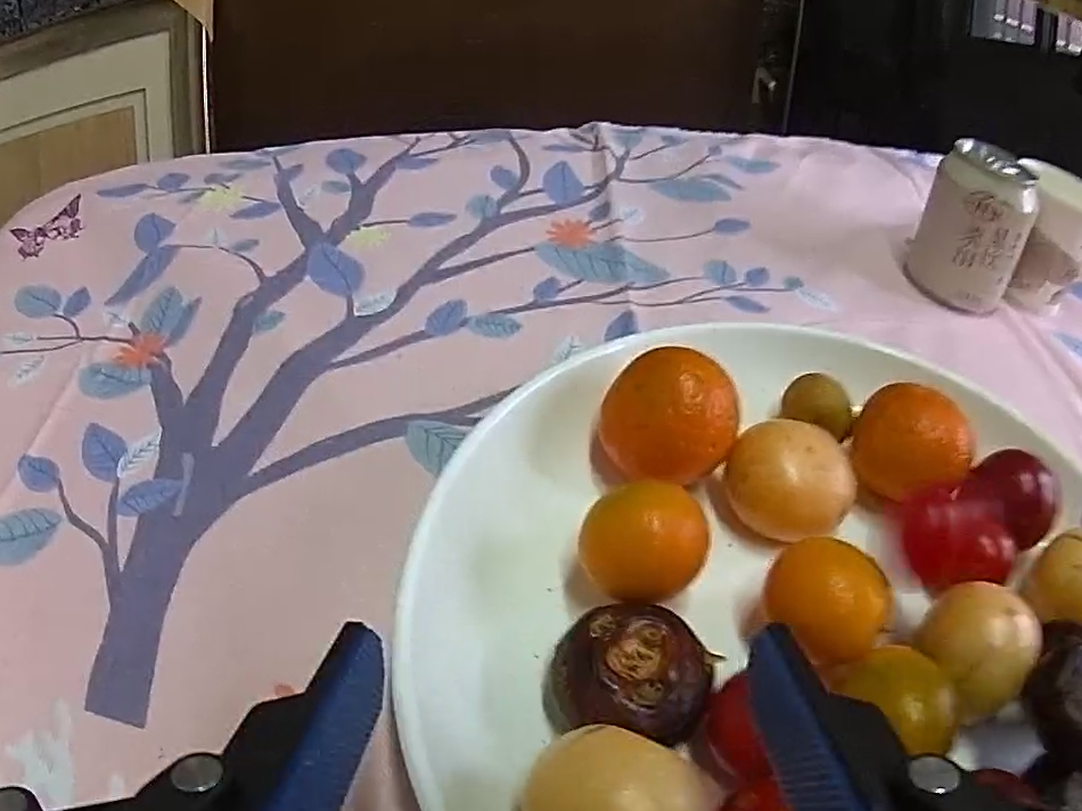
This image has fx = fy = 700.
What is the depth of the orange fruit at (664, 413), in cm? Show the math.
Actual span ≈ 4.4 cm
Opposite edges: (600, 407), (738, 421)
Span in pixels = √((738 - 600)² + (421 - 407)²) = 139 px
Distance from the camera = focal length × actual span / span in pixels = 700 × 4.4 / 139 = 22.2 cm
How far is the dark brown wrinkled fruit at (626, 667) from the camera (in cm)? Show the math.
Actual span ≈ 4.0 cm
Opposite edges: (554, 652), (712, 685)
Span in pixels = √((712 - 554)² + (685 - 652)²) = 161 px
Distance from the camera = focal length × actual span / span in pixels = 700 × 4.0 / 161 = 17.4 cm
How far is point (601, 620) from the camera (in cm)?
17.3
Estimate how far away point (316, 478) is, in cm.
23.3
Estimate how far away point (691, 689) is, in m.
0.162
